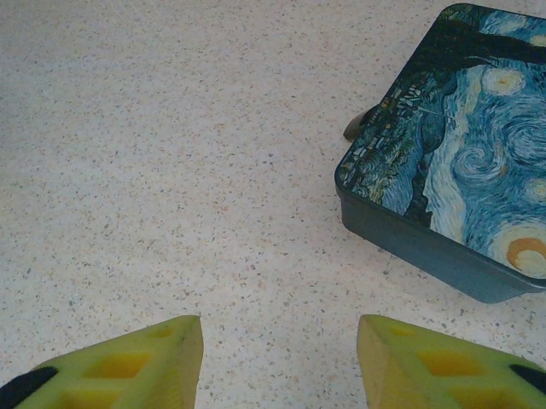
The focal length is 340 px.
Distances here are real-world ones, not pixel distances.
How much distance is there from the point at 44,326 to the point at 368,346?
12.32 inches

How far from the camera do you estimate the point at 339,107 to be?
1.039 ft

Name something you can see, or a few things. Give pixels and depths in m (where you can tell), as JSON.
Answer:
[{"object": "painted box", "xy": [461, 170], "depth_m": 0.189}, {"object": "padlock", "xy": [357, 127]}]

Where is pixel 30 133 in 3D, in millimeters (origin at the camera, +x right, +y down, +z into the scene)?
(-293, -90, 396)

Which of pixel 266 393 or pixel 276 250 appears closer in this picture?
pixel 266 393

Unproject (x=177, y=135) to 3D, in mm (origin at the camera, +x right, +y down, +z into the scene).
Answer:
(-100, -76, 345)

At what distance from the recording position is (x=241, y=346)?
249 millimetres

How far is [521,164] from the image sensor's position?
0.602ft

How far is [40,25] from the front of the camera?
0.49 m

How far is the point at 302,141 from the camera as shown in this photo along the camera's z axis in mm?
310

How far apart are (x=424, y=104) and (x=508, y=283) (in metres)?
0.12

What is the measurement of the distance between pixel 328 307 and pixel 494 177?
5.43 inches

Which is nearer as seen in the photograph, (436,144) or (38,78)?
(436,144)

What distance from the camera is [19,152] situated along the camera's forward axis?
1.270 ft

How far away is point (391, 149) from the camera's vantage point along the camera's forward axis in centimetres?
20.5

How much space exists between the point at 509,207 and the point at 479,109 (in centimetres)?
6.6

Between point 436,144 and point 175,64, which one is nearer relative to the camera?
point 436,144

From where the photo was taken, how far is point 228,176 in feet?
1.02
